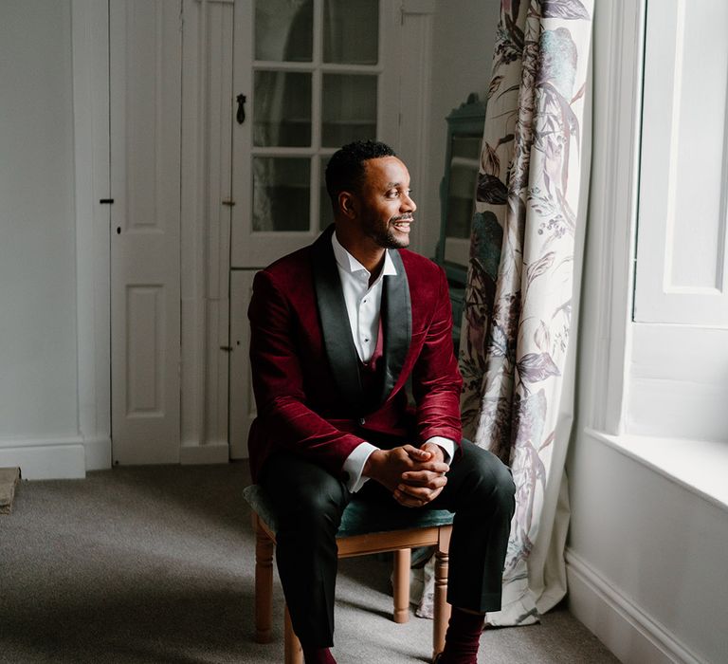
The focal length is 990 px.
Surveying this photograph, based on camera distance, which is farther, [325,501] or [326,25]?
[326,25]

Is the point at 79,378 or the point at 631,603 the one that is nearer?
the point at 631,603

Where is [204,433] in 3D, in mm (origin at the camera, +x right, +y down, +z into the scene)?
(-651, 412, 4016)

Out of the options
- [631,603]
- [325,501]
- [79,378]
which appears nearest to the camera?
[325,501]

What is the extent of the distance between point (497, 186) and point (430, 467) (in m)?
0.92

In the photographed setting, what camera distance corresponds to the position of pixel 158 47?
12.3ft

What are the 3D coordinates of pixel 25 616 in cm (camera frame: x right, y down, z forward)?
(-88, 74, 256)

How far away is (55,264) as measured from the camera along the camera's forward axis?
3.71m

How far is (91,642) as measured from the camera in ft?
7.97

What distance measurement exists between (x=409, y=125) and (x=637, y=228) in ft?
5.90

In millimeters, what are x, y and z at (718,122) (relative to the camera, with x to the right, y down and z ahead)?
(851, -502, 2367)

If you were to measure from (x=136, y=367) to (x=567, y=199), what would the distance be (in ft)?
6.76

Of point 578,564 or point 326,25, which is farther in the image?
point 326,25

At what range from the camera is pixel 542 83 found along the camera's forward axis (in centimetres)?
245

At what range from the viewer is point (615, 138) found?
2.46 meters

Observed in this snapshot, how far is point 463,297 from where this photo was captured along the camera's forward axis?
3441 mm

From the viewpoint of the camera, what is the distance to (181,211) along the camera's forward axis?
3.88 m

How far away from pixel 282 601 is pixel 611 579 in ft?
2.91

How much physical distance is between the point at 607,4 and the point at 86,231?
2.15 m

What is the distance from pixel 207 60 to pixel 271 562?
217 cm

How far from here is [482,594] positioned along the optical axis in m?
2.12

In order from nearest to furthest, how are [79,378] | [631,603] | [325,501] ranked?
[325,501]
[631,603]
[79,378]

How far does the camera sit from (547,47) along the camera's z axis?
2.44 m
